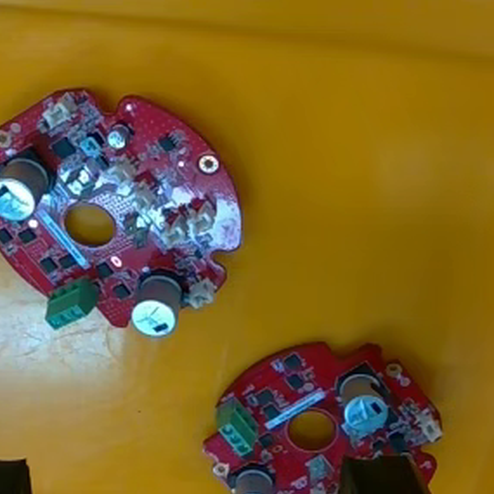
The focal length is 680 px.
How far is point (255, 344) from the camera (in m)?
0.27
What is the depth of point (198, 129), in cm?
23.1
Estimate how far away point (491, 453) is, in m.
0.28
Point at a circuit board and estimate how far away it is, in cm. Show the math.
Pixel: (257, 420)
Endpoints: (228, 483), (415, 383)
Apparent size = √((415 - 228)² + (483 - 383)²) = 212 px
Real size ≈ 8.9 cm
Depth = focal length × real size / apparent size = 680 × 8.9 / 212 = 28.5 cm
